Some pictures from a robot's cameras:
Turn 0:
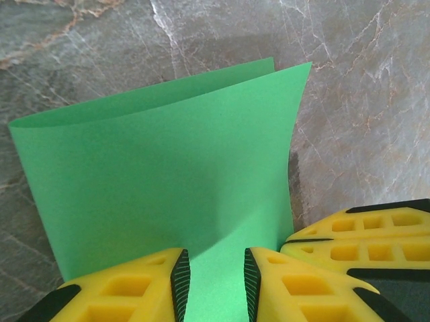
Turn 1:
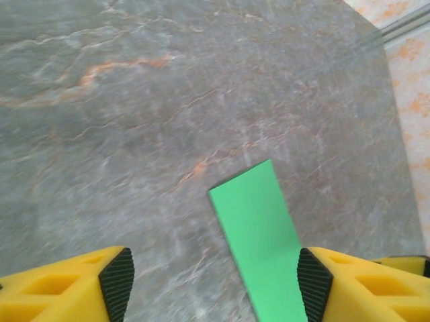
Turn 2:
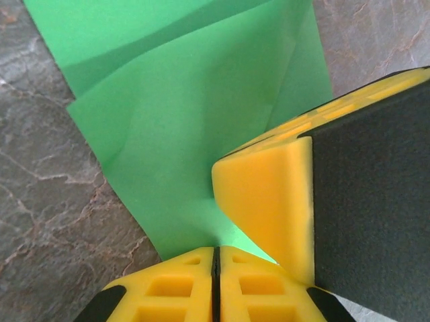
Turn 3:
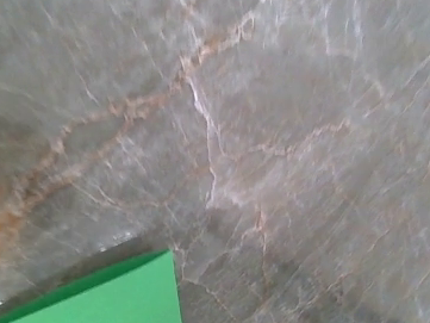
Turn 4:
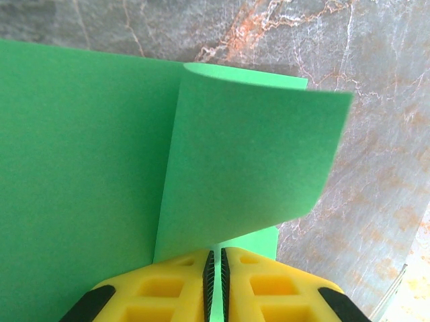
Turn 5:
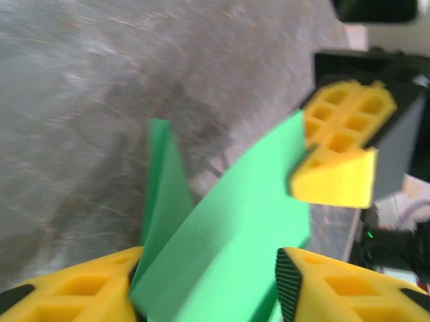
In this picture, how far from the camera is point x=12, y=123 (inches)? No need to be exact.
Approx. 4 inches

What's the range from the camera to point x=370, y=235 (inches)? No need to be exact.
Approx. 16 inches

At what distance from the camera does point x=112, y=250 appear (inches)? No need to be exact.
Approx. 5 inches

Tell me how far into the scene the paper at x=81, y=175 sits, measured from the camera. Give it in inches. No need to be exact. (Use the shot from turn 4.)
Approx. 2 inches

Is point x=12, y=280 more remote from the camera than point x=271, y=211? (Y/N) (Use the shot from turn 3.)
N

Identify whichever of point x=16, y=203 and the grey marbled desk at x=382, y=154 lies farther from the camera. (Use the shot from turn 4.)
The grey marbled desk at x=382, y=154

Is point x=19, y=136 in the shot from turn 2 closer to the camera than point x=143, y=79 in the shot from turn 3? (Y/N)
Y

